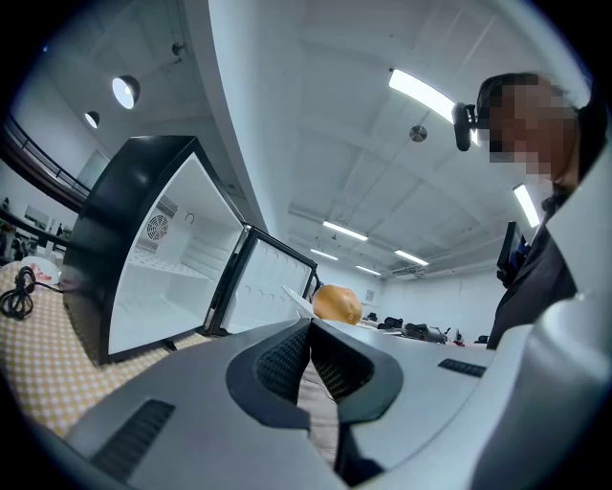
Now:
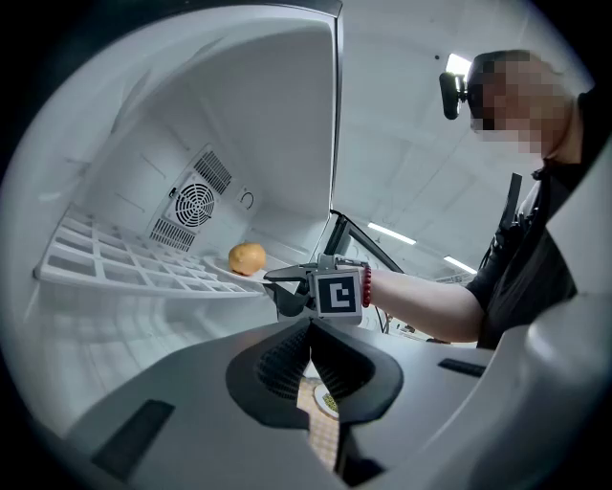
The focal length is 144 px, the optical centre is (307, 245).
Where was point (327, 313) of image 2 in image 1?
hidden
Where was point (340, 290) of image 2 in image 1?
hidden
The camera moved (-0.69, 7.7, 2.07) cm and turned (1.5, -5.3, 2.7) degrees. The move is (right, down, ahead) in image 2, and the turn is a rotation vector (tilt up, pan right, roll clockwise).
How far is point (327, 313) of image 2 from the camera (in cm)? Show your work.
Same point in image 1: hidden, so can't triangulate
Depth ≈ 16.2 cm
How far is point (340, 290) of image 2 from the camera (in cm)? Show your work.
Same point in image 1: hidden, so can't triangulate
Depth ≈ 16.1 cm
